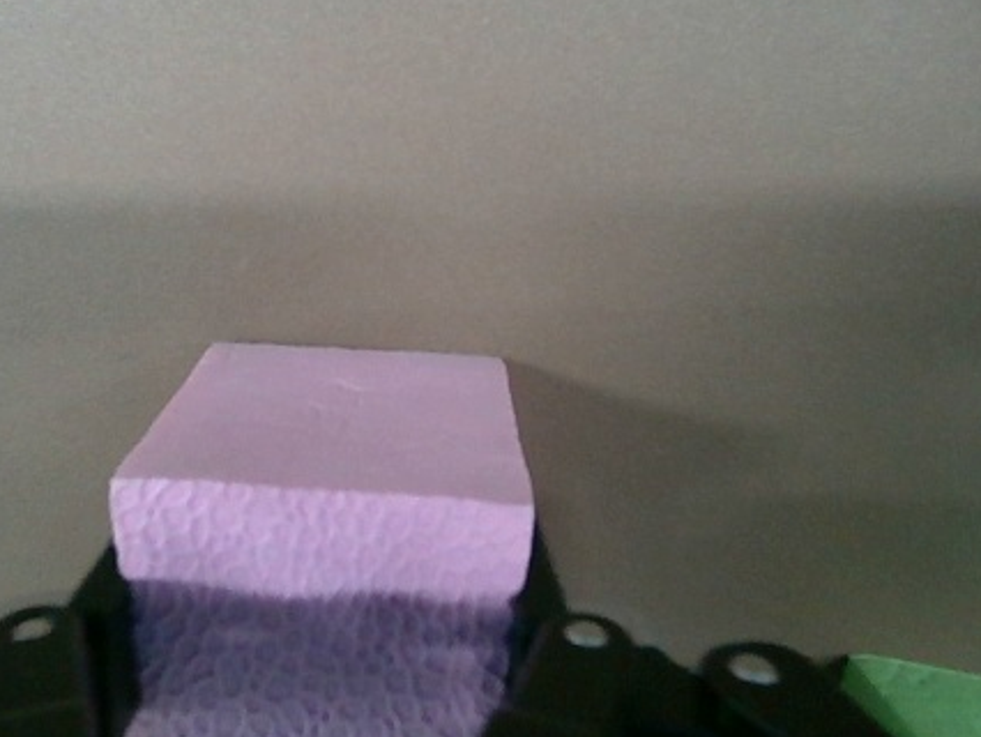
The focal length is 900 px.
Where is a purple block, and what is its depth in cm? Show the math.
Position in the image: (323, 517)
Opposite edges: (120, 564), (526, 564)
Size in the image = 526 - 120 = 406 px
Actual size: about 5.8 cm
Distance from the camera = focal length * actual size / size in the image = 900 * 5.8 / 406 = 12.9 cm
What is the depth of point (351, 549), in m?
0.123
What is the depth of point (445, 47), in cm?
16.6
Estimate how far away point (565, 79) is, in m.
0.165
